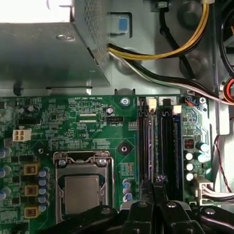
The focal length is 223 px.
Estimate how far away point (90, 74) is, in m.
0.148
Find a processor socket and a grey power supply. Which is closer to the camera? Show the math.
Processor socket: at (80, 194), depth ≈ 19.4 cm
Grey power supply: at (16, 38), depth ≈ 7.6 cm
Compare the depths: 7.6 < 19.4
Closer to the camera: grey power supply
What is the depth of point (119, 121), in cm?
20.4
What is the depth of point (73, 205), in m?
0.193
